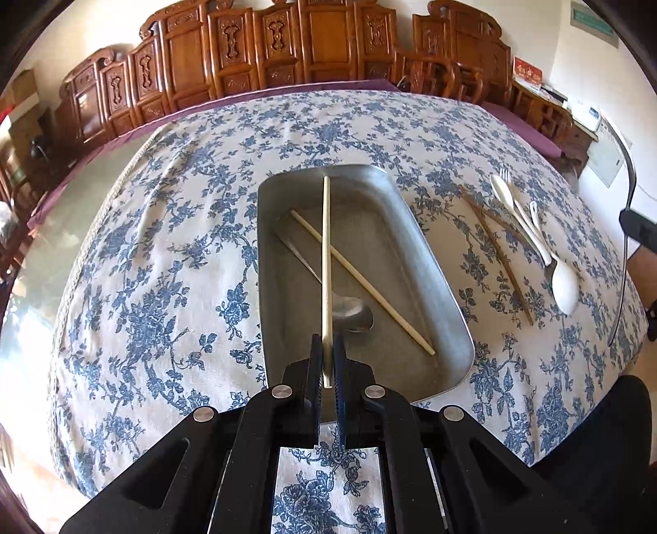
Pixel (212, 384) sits 16.8 centimeters from the camera.
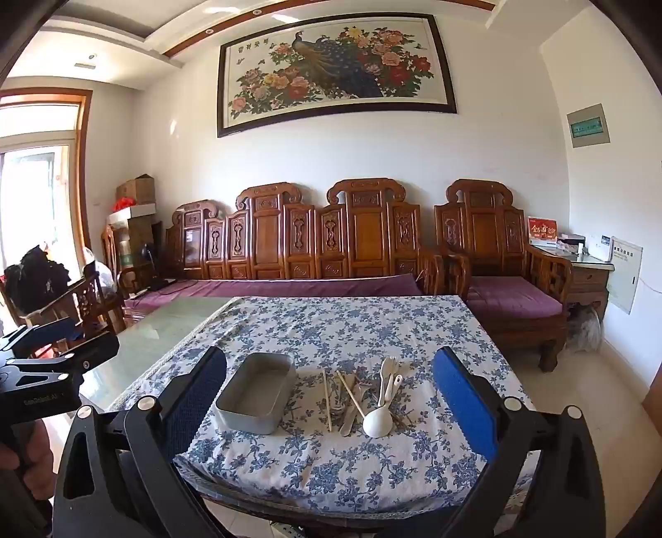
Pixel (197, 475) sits 32.6 centimeters from the camera.
